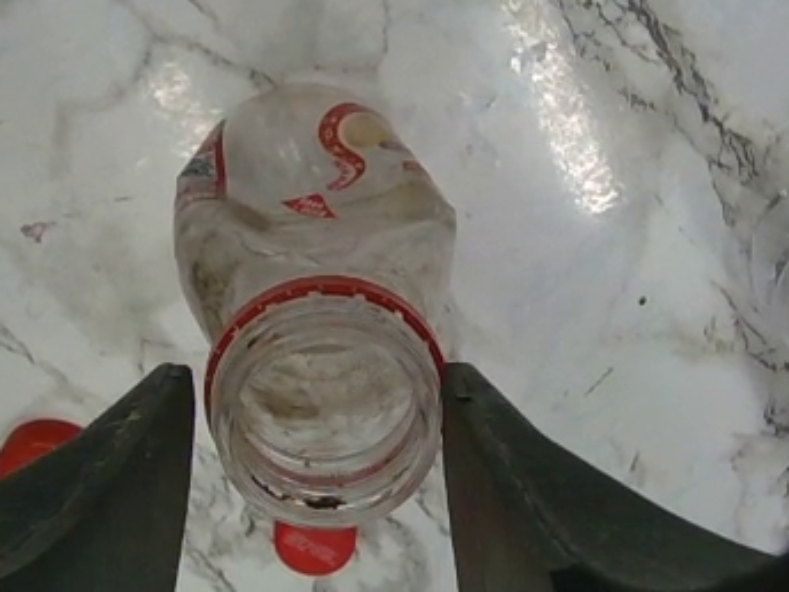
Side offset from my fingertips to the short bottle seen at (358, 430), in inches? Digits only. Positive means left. -0.3
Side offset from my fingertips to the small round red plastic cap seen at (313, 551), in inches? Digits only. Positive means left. +0.3
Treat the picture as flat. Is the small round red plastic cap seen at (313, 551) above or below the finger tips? below
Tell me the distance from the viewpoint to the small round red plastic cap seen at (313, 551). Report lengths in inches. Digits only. 12.7
